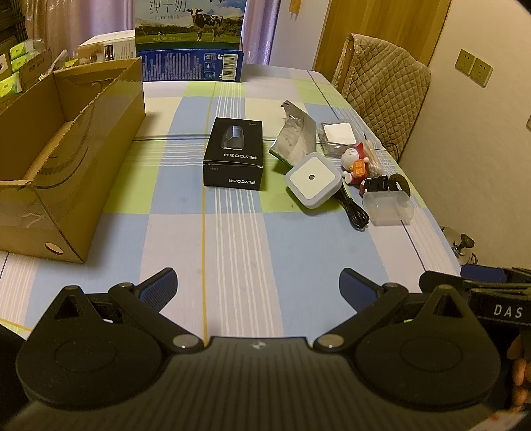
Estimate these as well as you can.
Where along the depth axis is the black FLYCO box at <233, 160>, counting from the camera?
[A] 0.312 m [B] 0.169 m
[A]
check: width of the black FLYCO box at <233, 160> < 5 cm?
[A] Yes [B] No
[B]
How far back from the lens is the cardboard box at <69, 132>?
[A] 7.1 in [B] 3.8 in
[A]
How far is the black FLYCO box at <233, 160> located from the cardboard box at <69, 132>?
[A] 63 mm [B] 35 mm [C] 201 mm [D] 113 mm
[C]
